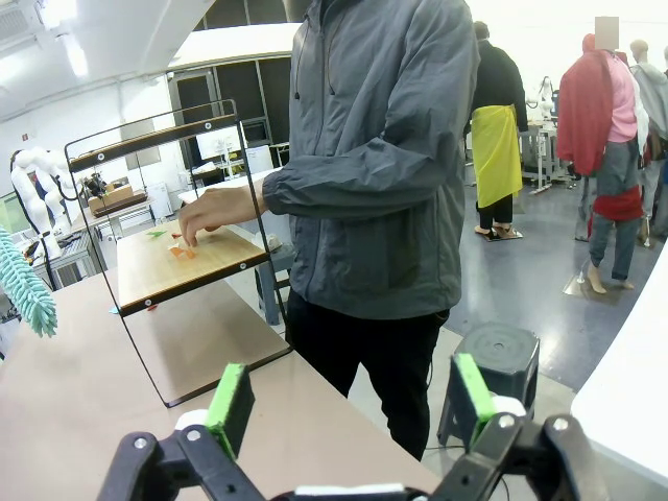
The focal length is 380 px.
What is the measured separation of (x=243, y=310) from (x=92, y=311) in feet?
1.450

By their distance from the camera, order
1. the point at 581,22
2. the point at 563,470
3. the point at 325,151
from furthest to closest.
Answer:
the point at 581,22
the point at 325,151
the point at 563,470

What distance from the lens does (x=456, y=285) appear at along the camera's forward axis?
2.111ft

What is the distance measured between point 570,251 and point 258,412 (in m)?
2.773

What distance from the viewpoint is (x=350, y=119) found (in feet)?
1.757

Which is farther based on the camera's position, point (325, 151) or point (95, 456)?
point (325, 151)

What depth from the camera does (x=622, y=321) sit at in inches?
62.09

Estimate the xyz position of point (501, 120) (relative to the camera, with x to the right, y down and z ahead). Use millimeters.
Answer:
(1256, -1039, 2506)

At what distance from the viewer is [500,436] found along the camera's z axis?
8.6 centimetres

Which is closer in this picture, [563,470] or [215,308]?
[563,470]

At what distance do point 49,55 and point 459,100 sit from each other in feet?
14.967

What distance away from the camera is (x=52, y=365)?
582 mm

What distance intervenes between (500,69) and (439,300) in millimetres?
2562

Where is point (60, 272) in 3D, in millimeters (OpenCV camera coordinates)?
(-1827, 94, 2032)

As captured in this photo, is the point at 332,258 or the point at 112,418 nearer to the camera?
the point at 112,418

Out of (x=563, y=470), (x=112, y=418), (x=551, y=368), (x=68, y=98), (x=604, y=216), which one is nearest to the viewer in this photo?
(x=563, y=470)

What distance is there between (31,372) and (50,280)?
1.744 meters

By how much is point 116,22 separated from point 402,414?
4.215m

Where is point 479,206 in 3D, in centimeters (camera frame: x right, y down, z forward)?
(120.9, -43.8, 295.8)

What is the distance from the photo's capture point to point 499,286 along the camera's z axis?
2.242 metres

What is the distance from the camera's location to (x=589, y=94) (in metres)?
1.553

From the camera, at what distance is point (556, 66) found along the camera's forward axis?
4.119 m

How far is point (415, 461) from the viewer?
334mm
